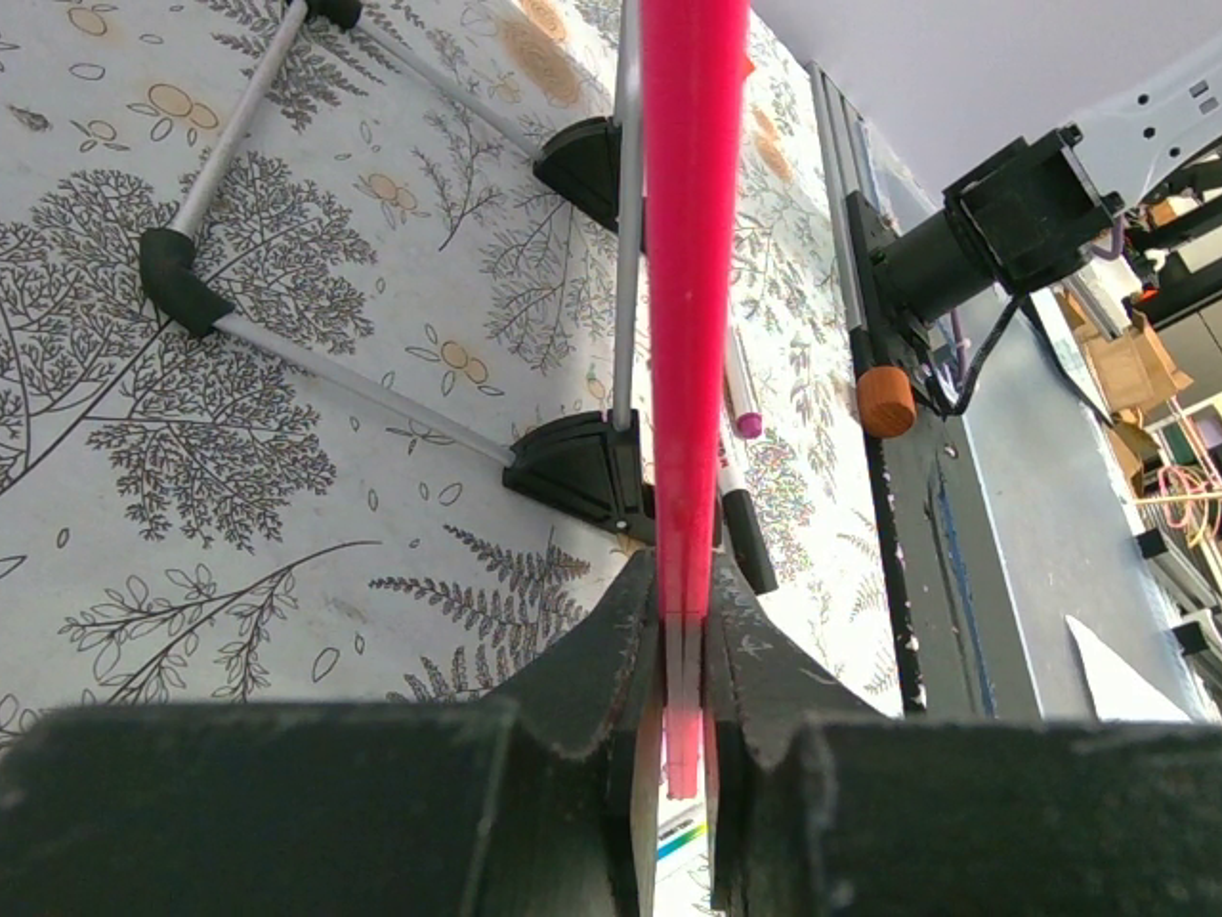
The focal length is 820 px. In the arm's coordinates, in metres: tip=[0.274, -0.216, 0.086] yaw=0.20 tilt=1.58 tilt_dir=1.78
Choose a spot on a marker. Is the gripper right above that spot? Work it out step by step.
Marker: pixel (741, 396)
Spot straight below the gripper: (451, 704)
Error right in the image ~ 0.101 m
Error up in the image ~ 0.171 m
Image right, in the arm's axes = (cos(yaw), sin(yaw)) = (cos(0.20), sin(0.20)) = (0.980, 0.199)
Image up, in the arm's axes = (-sin(yaw), cos(yaw)) = (-0.199, 0.980)
Move = error right * image right + error up * image up = 0.101 * (0.980, 0.199) + 0.171 * (-0.199, 0.980) = (0.065, 0.188) m
Target = tip + move = (0.274, -0.216) + (0.065, 0.188) = (0.339, -0.028) m
Length of the move = sqrt(0.065**2 + 0.188**2) = 0.199 m
Lined up (within 0.02 m)? 0.199 >= 0.02, so no
